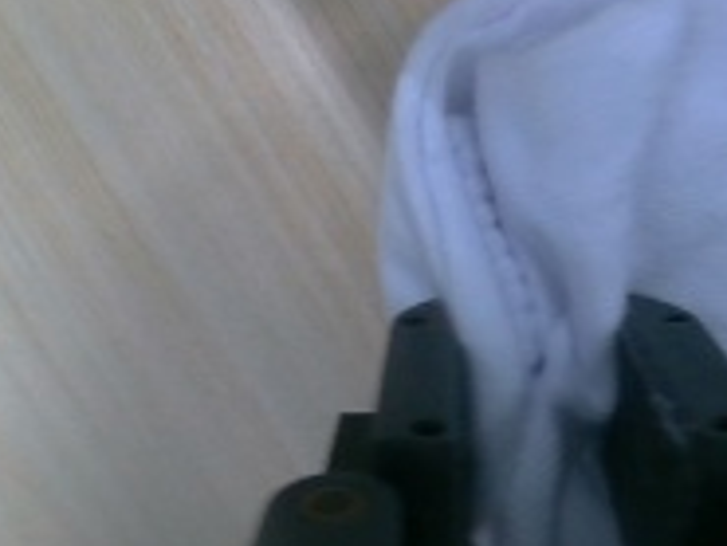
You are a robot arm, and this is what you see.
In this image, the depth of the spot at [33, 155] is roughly 5.2 in.
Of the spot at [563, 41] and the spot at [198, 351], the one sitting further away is the spot at [198, 351].
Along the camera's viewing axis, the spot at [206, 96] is 5.0 in out.
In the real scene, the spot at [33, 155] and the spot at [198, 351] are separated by 1.5 in, point to point.
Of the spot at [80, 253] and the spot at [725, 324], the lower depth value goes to the spot at [725, 324].
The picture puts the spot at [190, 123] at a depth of 5.1 in.
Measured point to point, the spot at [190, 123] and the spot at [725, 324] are 3.1 in apart.
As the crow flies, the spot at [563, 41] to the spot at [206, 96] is 2.1 in.
